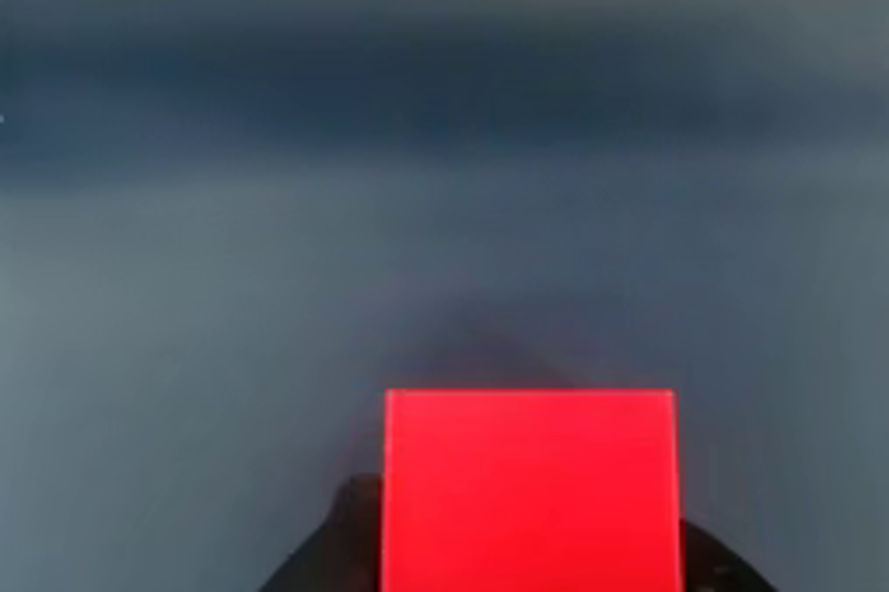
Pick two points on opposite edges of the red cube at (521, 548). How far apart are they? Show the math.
Actual span ≈ 3.6 cm
Endpoints: (379, 548), (680, 548)
Apparent span = 680 - 379 = 301 px
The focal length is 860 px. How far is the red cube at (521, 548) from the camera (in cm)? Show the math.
Depth = focal length × actual span / apparent span = 860 × 3.6 / 301 = 10.3 cm
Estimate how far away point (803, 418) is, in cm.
12.7
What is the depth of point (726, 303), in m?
0.130
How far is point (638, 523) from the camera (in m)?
0.103
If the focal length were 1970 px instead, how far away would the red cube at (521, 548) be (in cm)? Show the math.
Depth = focal length × actual span / apparent span = 1970 × 3.6 / 301 = 23.6 cm
